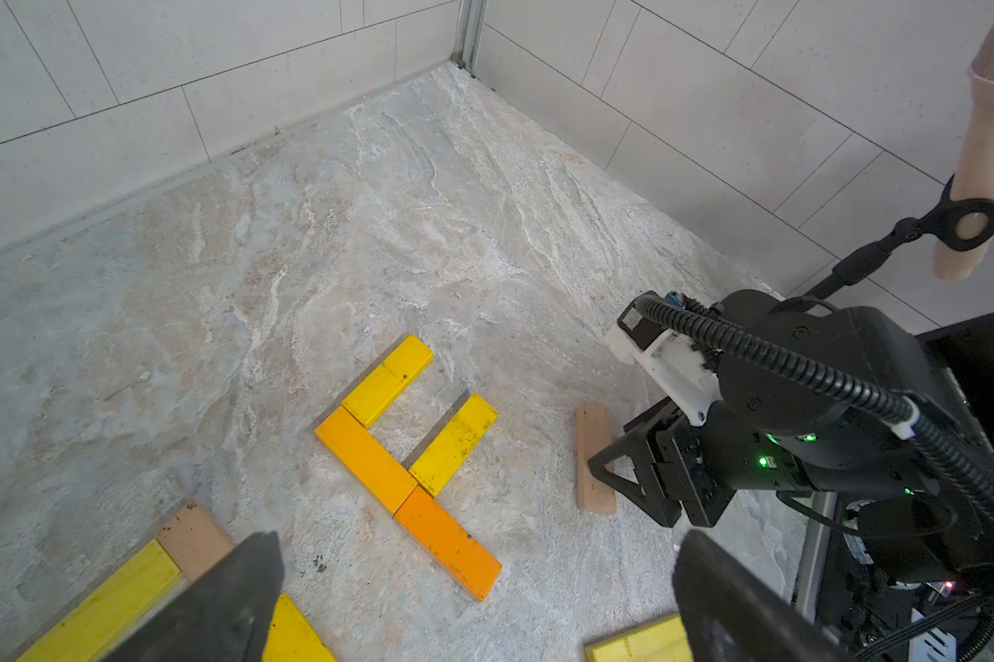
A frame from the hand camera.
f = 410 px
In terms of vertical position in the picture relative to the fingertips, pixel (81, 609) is further down.
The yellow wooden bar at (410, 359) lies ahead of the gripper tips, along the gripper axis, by 10.1 in.
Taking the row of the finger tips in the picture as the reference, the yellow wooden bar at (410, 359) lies above it.
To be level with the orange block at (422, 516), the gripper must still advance 6.1 in.
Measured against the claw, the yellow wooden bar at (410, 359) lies left.
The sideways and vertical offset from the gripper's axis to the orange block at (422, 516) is 1.6 in to the left and 7.4 in down.
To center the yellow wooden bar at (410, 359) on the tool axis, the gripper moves 2.4 in to the left and 4.9 in down.
